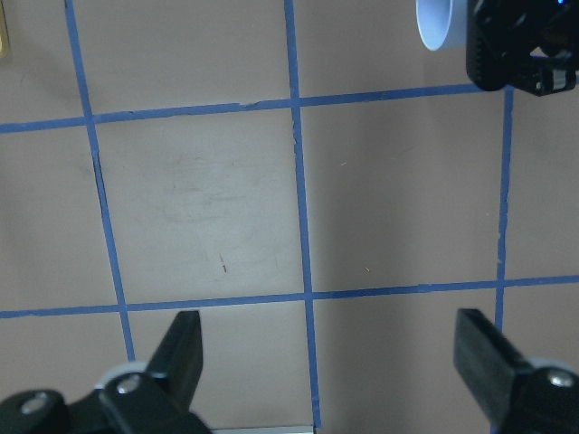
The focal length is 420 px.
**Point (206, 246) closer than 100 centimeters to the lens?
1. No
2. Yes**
2. Yes

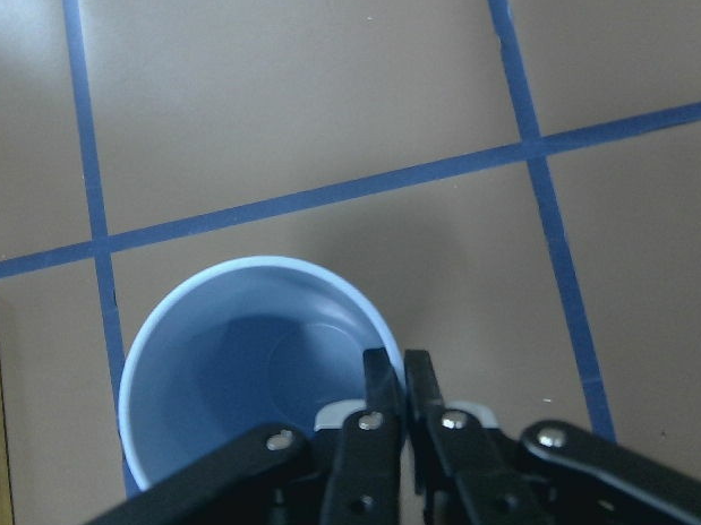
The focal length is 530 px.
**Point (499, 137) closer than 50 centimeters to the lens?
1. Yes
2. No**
1. Yes

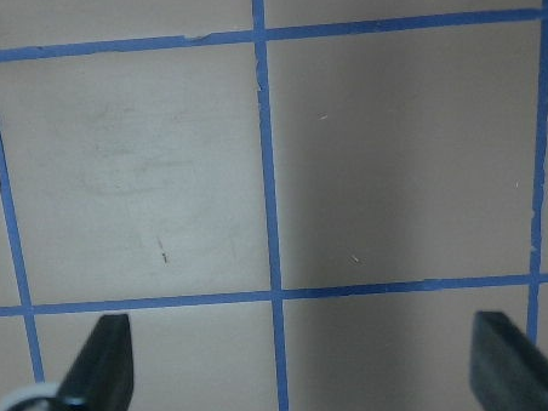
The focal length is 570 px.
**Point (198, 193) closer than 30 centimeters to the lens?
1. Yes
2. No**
2. No

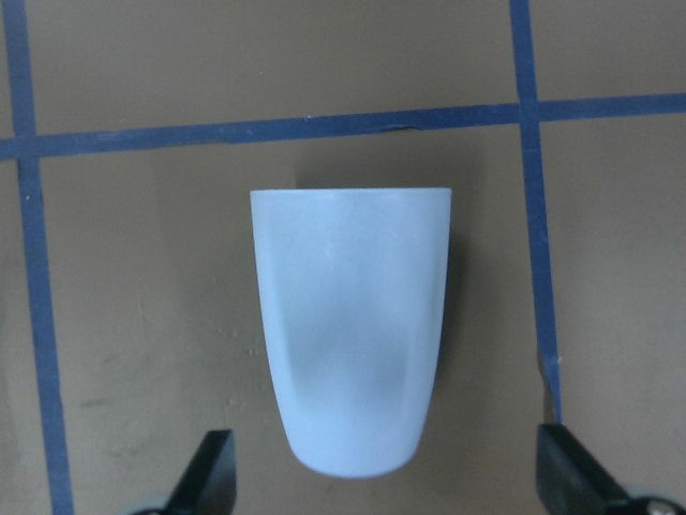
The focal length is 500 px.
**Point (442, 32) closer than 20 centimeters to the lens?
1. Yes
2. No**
2. No

